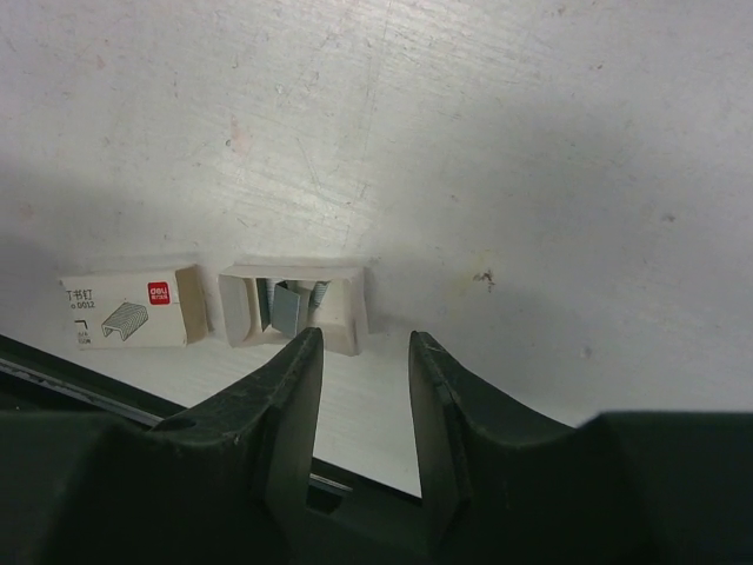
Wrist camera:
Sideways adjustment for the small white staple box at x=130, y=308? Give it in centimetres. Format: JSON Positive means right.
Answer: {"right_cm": -9.0}
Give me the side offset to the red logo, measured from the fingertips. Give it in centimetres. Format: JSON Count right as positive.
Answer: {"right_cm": -7.7}
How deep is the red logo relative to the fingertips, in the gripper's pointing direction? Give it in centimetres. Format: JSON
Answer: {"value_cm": 2.6}
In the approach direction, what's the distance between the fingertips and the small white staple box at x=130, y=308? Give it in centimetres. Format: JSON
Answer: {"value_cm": 2.2}
